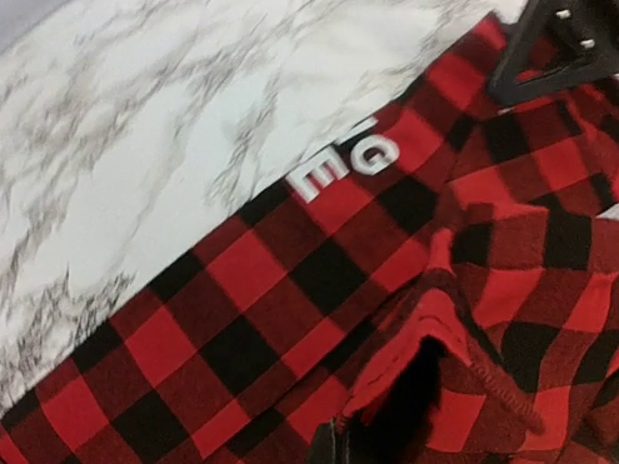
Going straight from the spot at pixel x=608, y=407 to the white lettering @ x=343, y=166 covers 0.254 metres.
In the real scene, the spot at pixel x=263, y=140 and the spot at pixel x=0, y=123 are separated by 0.270 metres, point to point.
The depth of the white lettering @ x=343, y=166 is 0.289 metres.
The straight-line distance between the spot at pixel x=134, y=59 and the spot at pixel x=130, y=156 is 0.106 metres.
